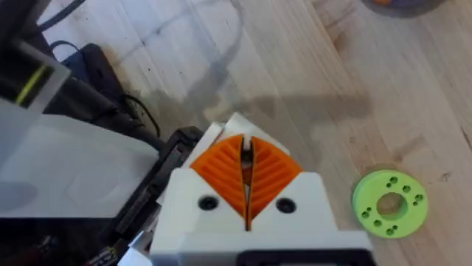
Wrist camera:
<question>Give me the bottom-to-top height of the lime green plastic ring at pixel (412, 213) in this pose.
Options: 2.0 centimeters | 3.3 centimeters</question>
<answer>2.0 centimeters</answer>
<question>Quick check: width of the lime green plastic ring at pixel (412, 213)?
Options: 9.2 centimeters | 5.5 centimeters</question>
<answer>9.2 centimeters</answer>
